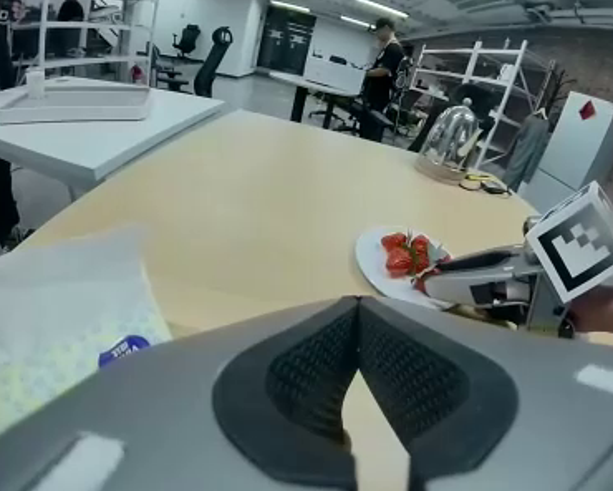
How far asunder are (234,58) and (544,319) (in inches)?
251.51

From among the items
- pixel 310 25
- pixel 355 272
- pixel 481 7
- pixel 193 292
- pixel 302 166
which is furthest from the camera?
pixel 310 25

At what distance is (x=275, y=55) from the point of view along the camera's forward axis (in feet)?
14.382

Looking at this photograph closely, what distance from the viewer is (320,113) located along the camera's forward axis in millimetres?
3700

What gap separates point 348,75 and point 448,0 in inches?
111.53

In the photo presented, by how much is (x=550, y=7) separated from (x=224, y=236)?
4.037 meters

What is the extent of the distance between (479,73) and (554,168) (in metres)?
2.410

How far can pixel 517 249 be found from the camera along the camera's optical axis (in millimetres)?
217

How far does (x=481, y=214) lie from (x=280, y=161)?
464mm

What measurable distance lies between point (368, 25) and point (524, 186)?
456.2 cm

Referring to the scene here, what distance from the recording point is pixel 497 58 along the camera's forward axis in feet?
6.990

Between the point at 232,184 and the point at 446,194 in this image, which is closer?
the point at 232,184

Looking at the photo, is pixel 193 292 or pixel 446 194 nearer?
pixel 193 292

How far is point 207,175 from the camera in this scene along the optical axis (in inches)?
15.81

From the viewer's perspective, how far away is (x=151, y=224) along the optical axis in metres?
0.289

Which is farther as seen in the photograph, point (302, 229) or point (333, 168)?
point (333, 168)

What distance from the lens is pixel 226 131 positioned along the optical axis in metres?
0.568

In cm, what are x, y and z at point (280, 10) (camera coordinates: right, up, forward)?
(-77.5, 477.1, 379.9)

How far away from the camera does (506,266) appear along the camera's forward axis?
0.198 meters

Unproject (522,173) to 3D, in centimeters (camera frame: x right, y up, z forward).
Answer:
(229.3, 65.4, 197.7)

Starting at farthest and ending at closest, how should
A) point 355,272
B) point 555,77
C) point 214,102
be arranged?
point 555,77
point 214,102
point 355,272

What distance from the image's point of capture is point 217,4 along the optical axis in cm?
385.0

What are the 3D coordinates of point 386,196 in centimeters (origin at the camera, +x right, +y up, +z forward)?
(15.7, 9.3, 46.6)
